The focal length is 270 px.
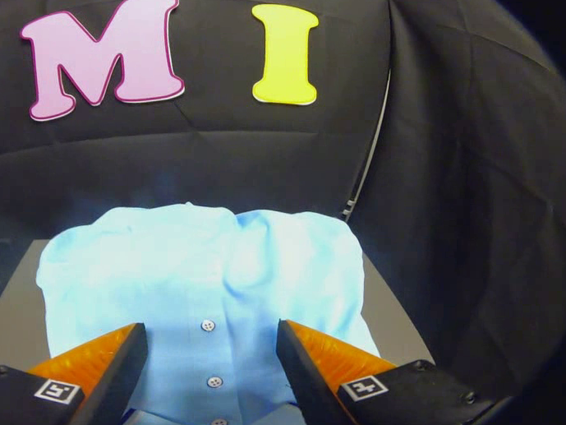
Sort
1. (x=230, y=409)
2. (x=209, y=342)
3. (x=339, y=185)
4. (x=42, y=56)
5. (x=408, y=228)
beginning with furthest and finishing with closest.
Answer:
1. (x=339, y=185)
2. (x=408, y=228)
3. (x=42, y=56)
4. (x=209, y=342)
5. (x=230, y=409)

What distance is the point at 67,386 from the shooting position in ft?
0.158

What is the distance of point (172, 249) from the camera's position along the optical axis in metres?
0.203

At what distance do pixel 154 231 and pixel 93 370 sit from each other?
6.35 inches

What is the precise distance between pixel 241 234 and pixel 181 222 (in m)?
0.057

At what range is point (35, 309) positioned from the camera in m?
0.156

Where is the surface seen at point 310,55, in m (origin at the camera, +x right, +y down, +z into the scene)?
(0.092, -0.412, 0.526)

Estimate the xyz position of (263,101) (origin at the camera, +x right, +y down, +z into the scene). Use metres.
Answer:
(-0.032, -0.288, 0.564)

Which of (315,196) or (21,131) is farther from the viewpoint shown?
(315,196)

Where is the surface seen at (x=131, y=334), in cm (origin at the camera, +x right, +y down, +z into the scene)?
(-7.7, 7.7, 11.4)

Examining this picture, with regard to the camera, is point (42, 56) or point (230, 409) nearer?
point (230, 409)

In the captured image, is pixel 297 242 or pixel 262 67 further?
pixel 262 67

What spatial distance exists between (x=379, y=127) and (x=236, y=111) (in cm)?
41.9

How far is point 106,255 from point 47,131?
19.32 inches

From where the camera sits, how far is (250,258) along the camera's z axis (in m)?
0.213

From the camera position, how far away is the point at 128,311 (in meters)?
0.151

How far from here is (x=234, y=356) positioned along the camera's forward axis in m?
0.144

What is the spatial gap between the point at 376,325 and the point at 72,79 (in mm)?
683

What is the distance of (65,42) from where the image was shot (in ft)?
0.988

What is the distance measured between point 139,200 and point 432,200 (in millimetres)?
764

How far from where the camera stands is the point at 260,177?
2.254 ft

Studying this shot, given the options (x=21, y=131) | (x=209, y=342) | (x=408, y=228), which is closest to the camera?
(x=209, y=342)

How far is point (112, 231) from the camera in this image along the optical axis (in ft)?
0.683
